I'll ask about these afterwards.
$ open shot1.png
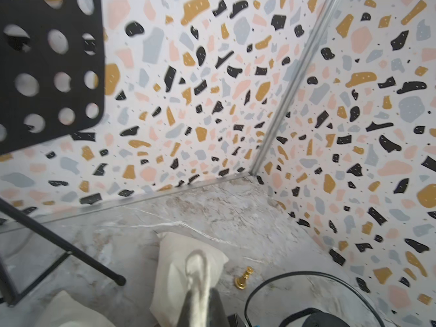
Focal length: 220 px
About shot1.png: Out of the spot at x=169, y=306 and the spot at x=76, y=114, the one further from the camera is the spot at x=169, y=306.
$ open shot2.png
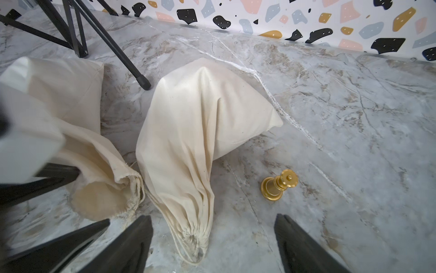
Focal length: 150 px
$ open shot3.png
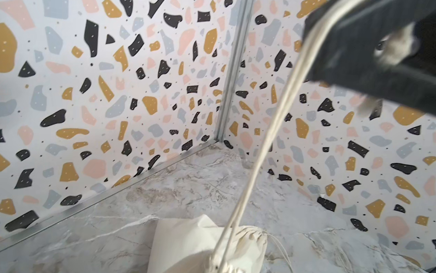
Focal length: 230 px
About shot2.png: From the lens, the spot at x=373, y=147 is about two hundred fifty-three millimetres away.
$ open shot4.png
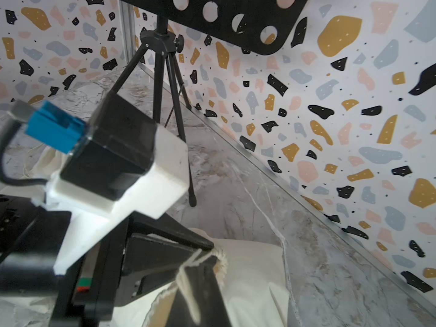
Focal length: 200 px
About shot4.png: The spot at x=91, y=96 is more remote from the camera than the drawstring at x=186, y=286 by five hundred five millimetres.
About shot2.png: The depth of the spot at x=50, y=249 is ninety-two millimetres.
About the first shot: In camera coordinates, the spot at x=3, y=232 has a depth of four hundred sixty-eight millimetres.
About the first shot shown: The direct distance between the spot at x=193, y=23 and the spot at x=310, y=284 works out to seven hundred twelve millimetres.
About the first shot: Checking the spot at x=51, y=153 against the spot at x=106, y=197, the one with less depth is the spot at x=51, y=153.
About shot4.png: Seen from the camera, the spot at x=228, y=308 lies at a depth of three hundred twenty-five millimetres.
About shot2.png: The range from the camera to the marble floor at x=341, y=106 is two hundred ninety millimetres.
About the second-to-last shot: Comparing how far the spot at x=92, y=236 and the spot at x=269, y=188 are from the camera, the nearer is the spot at x=92, y=236.
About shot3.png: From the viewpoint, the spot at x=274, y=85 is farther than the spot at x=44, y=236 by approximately three hundred forty-six millimetres.
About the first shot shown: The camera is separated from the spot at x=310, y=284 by six hundred thirty-one millimetres.
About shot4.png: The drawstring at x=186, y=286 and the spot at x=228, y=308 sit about two hundred ninety-nine millimetres from each other.
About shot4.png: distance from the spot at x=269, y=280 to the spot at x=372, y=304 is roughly three hundred seventeen millimetres
